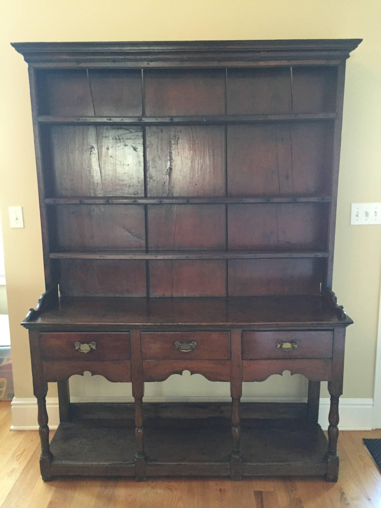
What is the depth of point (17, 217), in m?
2.016
